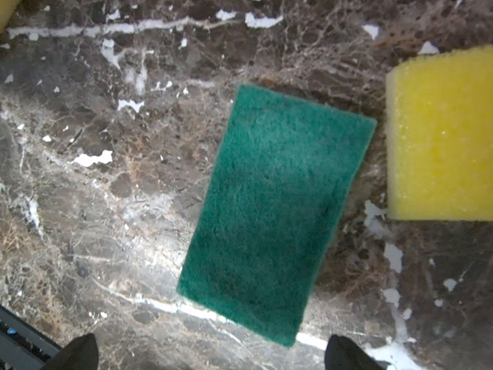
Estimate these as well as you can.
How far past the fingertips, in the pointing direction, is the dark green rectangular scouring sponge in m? 0.058 meters.
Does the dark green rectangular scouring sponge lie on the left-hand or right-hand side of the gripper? Right.
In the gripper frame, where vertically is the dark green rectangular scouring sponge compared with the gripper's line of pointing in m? Up: 0.022 meters.
